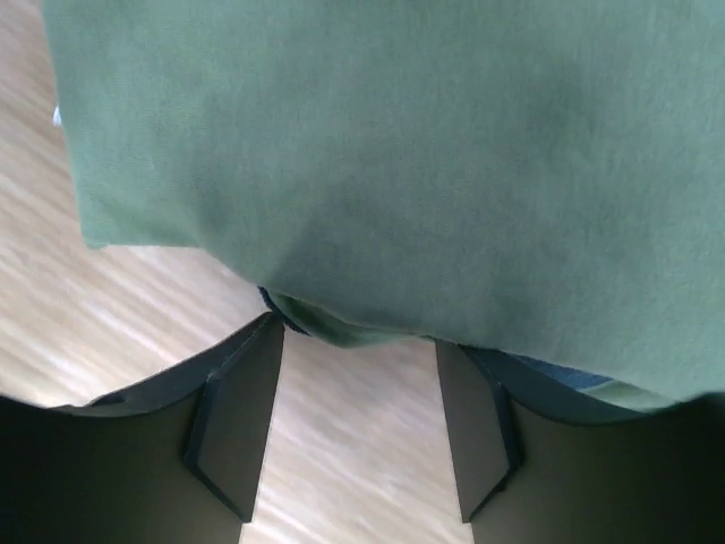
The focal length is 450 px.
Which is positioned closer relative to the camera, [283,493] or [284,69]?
[284,69]

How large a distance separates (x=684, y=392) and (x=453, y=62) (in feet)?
0.33

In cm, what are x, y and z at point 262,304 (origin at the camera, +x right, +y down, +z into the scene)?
(-3.6, 1.1, 15.5)

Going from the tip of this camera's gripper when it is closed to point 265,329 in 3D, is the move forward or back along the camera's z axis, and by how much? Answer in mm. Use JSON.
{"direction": "back", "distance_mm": 25}

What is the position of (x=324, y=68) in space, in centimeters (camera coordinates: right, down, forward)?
(-1.0, -4.9, 10.7)

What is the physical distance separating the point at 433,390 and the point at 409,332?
0.05m

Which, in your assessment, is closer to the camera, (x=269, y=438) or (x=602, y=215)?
(x=602, y=215)

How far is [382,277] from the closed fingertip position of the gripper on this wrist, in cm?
4.1

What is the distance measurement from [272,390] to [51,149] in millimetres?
108

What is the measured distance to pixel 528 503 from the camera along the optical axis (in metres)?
0.07

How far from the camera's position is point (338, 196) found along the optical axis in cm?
11.0

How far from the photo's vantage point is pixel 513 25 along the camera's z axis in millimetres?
101

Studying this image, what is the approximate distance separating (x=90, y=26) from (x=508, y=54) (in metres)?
0.10

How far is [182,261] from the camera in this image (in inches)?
6.01

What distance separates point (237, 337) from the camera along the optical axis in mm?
116

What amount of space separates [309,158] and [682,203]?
9.0 cm

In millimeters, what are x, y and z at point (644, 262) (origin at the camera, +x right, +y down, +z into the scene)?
(68, -2, 106)

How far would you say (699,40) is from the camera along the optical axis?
0.10m

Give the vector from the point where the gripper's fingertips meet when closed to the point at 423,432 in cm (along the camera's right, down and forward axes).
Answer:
(2.5, 4.2, 1.6)

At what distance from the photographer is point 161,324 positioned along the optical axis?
0.522ft

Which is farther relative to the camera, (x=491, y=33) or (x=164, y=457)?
(x=491, y=33)

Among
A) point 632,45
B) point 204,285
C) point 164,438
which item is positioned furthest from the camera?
point 204,285

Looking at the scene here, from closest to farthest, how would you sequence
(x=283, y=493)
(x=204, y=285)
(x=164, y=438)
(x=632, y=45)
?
(x=164, y=438) < (x=632, y=45) < (x=204, y=285) < (x=283, y=493)

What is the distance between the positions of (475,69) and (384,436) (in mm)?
128

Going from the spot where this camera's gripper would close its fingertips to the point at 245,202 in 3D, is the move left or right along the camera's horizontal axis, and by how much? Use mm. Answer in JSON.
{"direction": "left", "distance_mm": 28}

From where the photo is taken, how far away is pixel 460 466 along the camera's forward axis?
111mm

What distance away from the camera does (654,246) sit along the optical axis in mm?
106
